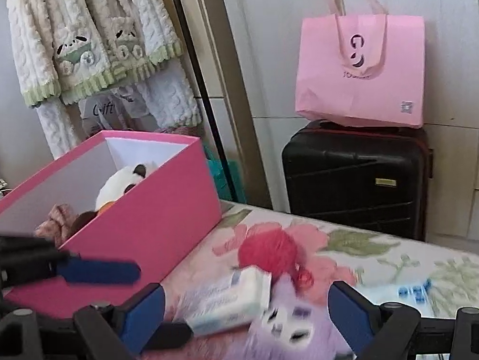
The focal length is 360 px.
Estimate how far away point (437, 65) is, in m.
0.732
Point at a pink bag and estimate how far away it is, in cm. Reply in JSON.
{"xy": [360, 65], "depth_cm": 73.5}
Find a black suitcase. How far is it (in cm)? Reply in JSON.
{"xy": [365, 179], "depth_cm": 77.5}
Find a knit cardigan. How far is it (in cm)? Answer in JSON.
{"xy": [90, 24], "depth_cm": 91.4}
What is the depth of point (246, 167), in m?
1.386
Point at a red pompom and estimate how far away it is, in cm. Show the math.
Position in the image: (273, 250)
Opposite edges: (238, 256), (298, 256)
Size in the image = 298 - 238 = 60 px
True size ≈ 5.5 cm
Depth = focal length · true size / size in the image = 360 · 5.5 / 60 = 33.0 cm
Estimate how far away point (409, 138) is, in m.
0.752
